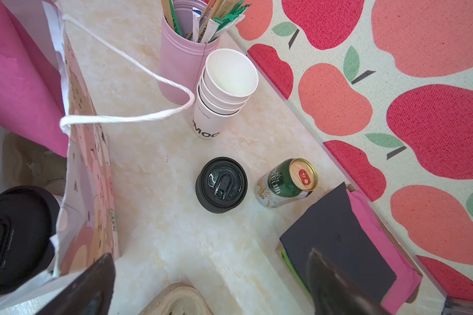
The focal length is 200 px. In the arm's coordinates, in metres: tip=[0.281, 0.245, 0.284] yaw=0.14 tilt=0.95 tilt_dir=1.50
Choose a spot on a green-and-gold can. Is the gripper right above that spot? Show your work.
Green-and-gold can: pixel (286, 182)
Where the gripper would land: (162, 255)
Offset right in the image ≈ 0.180 m
Offset up in the image ≈ 0.101 m
Image right, in the arm's axes = (cos(yaw), sin(yaw)) = (cos(0.14), sin(0.14)) = (0.990, 0.140)
Image up, in the arm's axes = (-sin(yaw), cos(yaw)) = (-0.140, 0.990)
Move = offset right · image right + offset up · image up = 0.180 · (0.990, 0.140) + 0.101 · (-0.140, 0.990) = (0.164, 0.125) m
Target = tip + move = (0.281, 0.245) + (0.164, 0.125) = (0.445, 0.370) m
Length of the move = √(0.164² + 0.125²) = 0.206 m
Lined up (within 0.02 m)? 0.206 ≥ 0.02, so no
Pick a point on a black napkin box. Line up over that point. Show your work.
Black napkin box: pixel (336, 241)
Where the gripper would land: (162, 255)
Offset right in the image ≈ 0.310 m
Offset up in the image ≈ 0.019 m
Image right, in the arm's axes = (cos(yaw), sin(yaw)) = (cos(0.14), sin(0.14)) = (0.990, 0.140)
Image up, in the arm's axes = (-sin(yaw), cos(yaw)) = (-0.140, 0.990)
Move = offset right · image right + offset up · image up = 0.310 · (0.990, 0.140) + 0.019 · (-0.140, 0.990) = (0.304, 0.062) m
Target = tip + move = (0.281, 0.245) + (0.304, 0.062) = (0.585, 0.307) m
Length of the move = √(0.304² + 0.062²) = 0.310 m
Lined up to begin with (within 0.02 m)? 0.310 ≥ 0.02, so no
